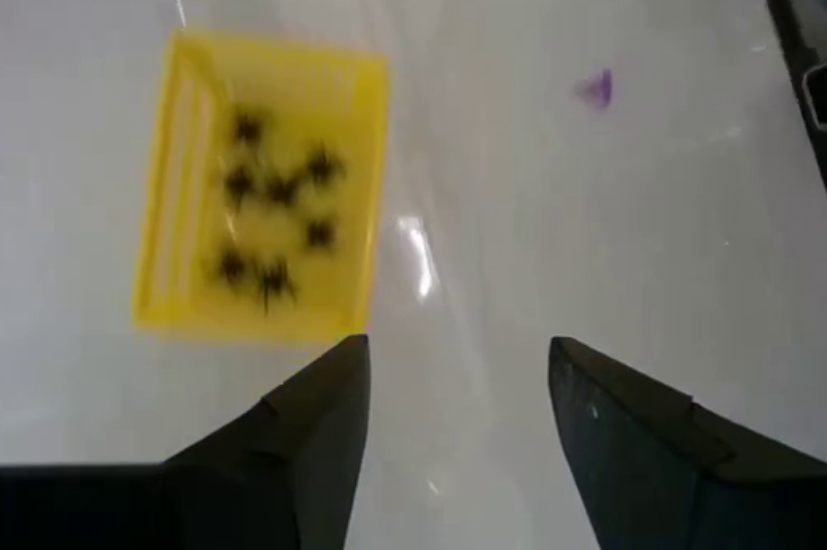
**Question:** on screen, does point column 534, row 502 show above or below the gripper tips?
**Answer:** Below.

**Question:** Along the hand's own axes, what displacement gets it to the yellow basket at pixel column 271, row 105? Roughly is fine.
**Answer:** Left 0.10 m, up 0.04 m, forward 0.23 m.

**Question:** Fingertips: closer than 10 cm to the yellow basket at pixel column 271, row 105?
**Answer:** No.

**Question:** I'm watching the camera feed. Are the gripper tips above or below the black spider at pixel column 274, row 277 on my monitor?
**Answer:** Below.

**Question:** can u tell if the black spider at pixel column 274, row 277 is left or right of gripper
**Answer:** Left.

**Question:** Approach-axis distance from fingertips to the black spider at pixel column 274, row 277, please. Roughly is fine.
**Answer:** 0.19 m.

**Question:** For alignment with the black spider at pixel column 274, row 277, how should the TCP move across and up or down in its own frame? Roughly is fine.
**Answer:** Left 0.09 m, down 0.05 m.

